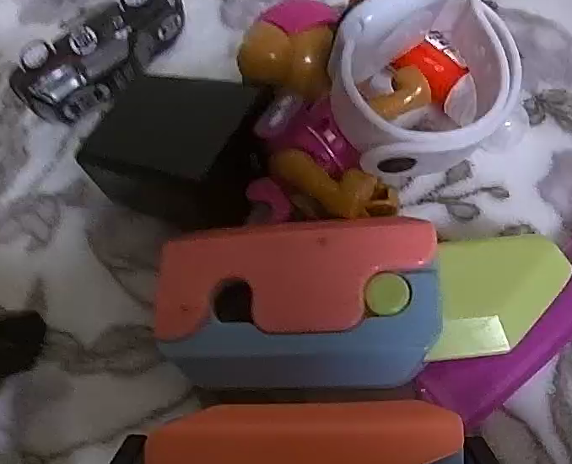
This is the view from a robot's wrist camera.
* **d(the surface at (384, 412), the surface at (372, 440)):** 0.8 centimeters
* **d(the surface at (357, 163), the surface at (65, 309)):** 9.9 centimeters
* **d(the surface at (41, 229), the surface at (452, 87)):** 14.4 centimeters
